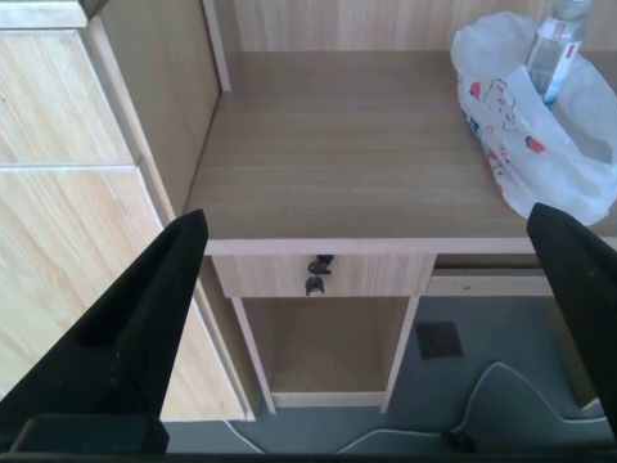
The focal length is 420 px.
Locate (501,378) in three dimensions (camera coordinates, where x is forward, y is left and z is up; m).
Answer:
(1.030, -0.482, -0.368)

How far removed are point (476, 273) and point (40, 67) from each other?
1.701ft

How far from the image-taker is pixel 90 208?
0.458m

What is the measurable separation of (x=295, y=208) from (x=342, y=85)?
0.926 feet

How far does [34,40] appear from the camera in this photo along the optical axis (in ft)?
1.076

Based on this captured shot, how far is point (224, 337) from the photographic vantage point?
2.295ft

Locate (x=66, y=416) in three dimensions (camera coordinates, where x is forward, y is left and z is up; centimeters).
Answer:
(6.8, 3.9, -3.0)

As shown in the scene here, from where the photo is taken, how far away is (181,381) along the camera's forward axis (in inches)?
31.37

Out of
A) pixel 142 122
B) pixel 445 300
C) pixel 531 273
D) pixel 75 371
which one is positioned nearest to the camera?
pixel 75 371

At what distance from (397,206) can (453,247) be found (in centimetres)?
8.2

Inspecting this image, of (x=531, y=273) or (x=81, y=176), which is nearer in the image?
(x=81, y=176)

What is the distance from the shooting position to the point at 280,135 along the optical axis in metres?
0.614

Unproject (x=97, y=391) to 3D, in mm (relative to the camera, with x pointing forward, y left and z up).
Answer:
(73, 36, -28)

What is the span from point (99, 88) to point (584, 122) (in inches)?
21.47

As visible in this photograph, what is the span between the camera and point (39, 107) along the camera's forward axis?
371 millimetres

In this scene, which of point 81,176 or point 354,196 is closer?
point 81,176

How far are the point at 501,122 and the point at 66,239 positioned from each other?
0.526m

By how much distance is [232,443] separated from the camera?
971 millimetres

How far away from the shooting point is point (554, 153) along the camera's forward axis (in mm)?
434

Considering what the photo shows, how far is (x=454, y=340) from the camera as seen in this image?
1.096m

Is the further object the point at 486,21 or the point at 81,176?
the point at 486,21

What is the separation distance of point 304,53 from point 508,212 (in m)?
0.465

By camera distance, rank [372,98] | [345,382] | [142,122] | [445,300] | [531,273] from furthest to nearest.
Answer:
[445,300] > [345,382] > [372,98] > [531,273] > [142,122]
